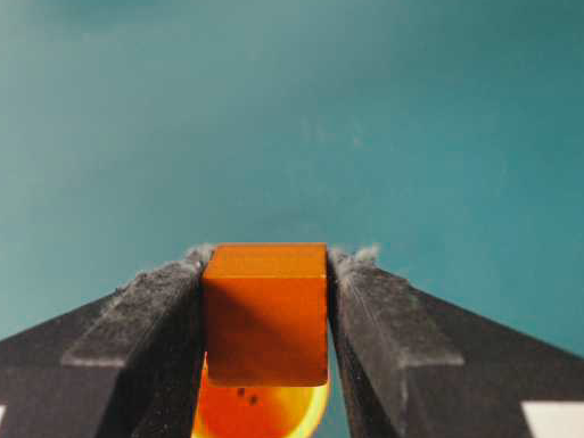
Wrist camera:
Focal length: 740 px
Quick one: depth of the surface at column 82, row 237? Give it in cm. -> Looks like 33 centimetres.
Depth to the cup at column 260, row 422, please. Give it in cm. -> I'd say 29 centimetres.
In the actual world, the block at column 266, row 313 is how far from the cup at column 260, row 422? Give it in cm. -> I'd say 16 centimetres.
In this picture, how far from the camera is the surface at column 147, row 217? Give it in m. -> 0.33 metres or so.
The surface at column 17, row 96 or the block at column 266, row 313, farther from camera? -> The surface at column 17, row 96 is further.
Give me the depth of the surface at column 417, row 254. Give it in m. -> The surface at column 417, row 254 sits about 0.33 metres away.
